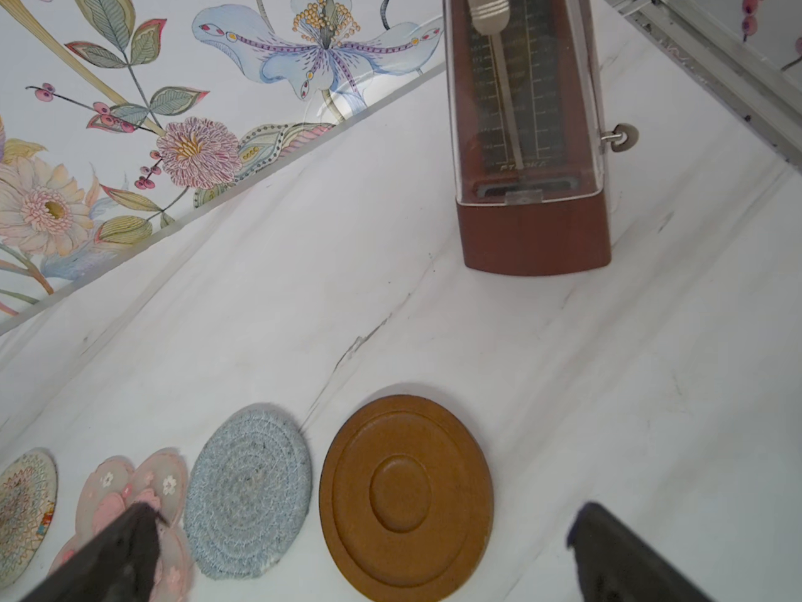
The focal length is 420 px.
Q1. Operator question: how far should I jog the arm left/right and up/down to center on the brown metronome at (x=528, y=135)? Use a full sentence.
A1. To center the brown metronome on the tool axis, the gripper moves 89 millimetres right and 55 millimetres up.

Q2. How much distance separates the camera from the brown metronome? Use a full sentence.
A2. From the viewpoint of this photo, the brown metronome is 216 millimetres away.

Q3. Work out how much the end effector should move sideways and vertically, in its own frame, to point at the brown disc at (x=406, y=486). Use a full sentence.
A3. Aligning the claw with the brown disc at (x=406, y=486) in the end effector's frame takes 31 millimetres right and 129 millimetres down.

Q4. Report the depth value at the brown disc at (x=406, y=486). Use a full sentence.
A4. The range from the camera to the brown disc at (x=406, y=486) is 257 millimetres.

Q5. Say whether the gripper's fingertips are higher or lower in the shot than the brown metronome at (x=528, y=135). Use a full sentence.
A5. The gripper's fingertips are lower in the shot.

